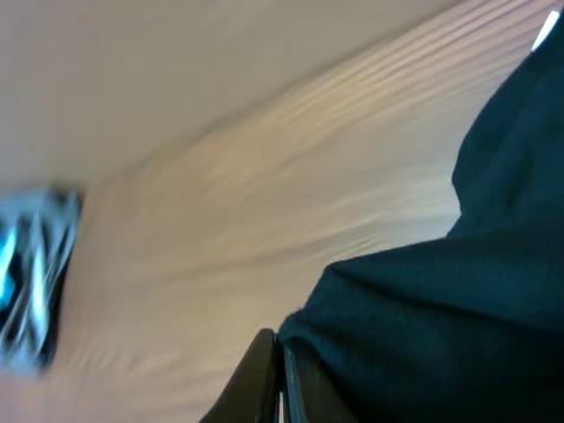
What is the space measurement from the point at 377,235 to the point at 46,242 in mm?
527

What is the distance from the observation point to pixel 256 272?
0.353 metres

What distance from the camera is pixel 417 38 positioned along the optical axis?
0.302 m

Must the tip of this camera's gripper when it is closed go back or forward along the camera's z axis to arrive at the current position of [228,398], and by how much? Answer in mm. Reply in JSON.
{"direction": "back", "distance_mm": 34}

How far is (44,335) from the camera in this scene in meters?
0.547

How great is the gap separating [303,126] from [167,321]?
256mm

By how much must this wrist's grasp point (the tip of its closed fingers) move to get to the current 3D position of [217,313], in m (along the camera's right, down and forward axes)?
(-0.062, 0.065, 0.278)

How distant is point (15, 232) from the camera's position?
571 mm

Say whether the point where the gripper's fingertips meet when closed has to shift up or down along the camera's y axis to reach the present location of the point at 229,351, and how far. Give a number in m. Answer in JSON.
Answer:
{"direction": "down", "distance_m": 0.095}

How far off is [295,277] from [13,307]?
0.464 meters

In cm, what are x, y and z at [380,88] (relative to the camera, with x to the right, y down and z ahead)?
(8.1, -10.1, 31.4)

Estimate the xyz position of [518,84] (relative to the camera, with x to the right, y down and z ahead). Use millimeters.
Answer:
(145, -78, 233)

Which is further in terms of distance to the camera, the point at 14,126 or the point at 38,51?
the point at 14,126

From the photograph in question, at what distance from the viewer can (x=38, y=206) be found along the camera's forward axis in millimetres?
581

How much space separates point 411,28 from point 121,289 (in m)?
0.440

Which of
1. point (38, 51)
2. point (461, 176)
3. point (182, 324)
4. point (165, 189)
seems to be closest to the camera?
point (461, 176)

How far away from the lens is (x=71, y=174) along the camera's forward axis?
55.7 cm

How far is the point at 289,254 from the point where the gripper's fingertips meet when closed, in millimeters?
239

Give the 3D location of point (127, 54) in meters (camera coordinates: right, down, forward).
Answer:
(-0.133, -0.135, 0.324)

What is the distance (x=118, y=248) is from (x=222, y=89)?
27.5 cm

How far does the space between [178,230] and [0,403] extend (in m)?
0.521

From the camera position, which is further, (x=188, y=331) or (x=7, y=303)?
(x=7, y=303)

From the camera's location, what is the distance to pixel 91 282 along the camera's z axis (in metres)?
0.546

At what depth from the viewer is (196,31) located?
30.4 cm

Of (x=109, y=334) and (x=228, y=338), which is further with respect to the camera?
(x=109, y=334)

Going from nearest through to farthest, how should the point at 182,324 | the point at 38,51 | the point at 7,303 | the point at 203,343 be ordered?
the point at 38,51, the point at 203,343, the point at 182,324, the point at 7,303

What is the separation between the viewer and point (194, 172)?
1.467 ft
